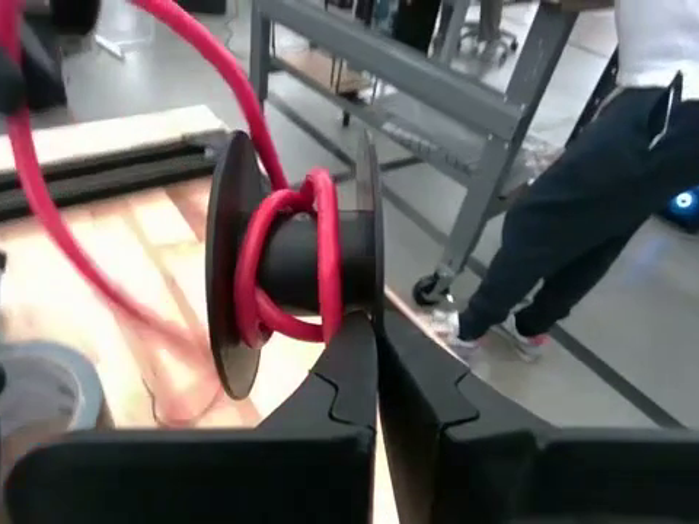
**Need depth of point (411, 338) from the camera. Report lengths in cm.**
Approximately 8.9 cm.

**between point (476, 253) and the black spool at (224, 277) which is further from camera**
Point (476, 253).

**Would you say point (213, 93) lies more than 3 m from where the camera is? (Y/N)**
N.

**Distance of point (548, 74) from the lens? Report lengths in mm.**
Approximately 1114 mm.

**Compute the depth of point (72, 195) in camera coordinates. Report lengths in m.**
Approximately 0.509 m.

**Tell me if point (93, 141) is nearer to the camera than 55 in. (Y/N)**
Y.

